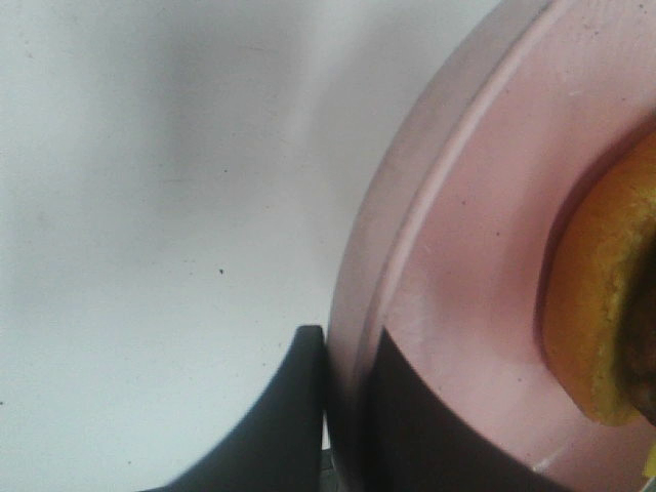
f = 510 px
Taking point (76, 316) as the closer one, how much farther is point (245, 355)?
36mm
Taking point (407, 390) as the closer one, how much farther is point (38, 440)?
87mm
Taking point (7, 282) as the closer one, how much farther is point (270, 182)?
33mm
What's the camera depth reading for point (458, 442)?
74mm
